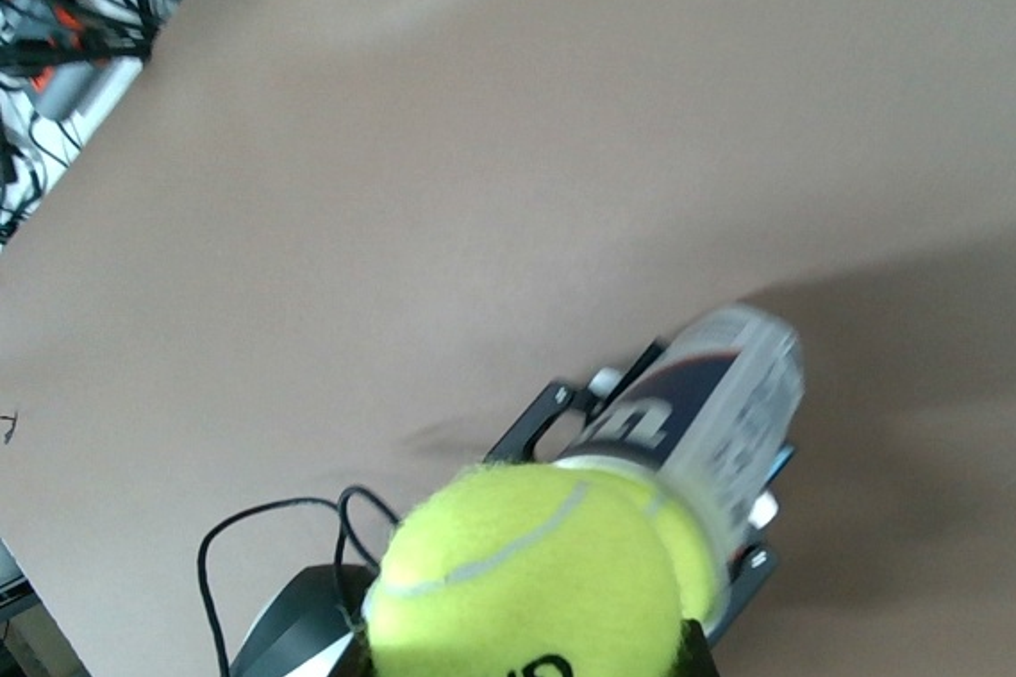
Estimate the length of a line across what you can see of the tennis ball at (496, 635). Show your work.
Real size ≈ 6.0 cm
Edge pixels: (368, 635), (681, 635)
Size in the image = 681 - 368 = 313 px
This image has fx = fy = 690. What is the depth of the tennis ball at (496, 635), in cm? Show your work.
Distance = focal length * real size / size in the image = 690 * 6.0 / 313 = 13.2 cm
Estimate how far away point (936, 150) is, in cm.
31.9
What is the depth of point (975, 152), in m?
0.31
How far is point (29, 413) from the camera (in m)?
0.86
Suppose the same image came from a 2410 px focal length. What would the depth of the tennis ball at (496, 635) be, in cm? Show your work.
Distance = focal length * real size / size in the image = 2410 * 6.0 / 313 = 46.2 cm
